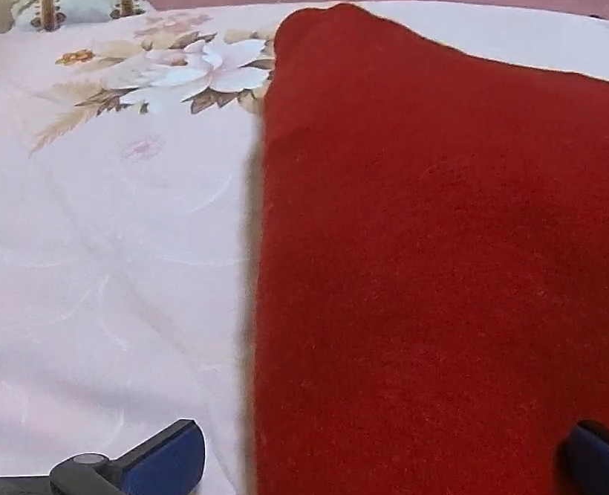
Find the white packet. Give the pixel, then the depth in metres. white packet not visible
